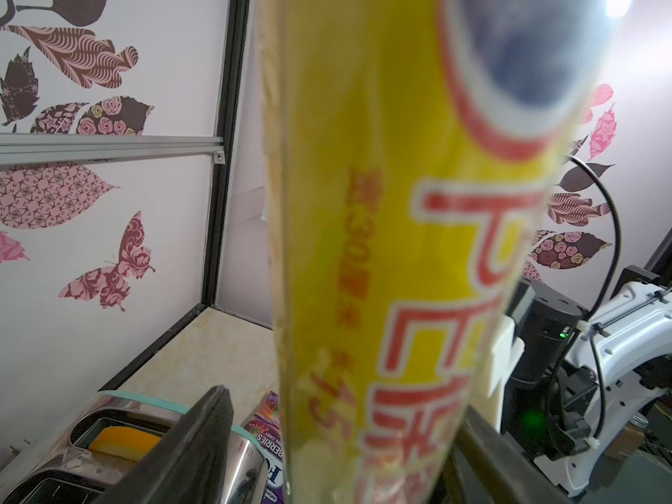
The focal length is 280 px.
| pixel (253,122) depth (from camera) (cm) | 68.1 |
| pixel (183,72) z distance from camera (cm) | 50.7 |
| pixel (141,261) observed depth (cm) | 56.2 |
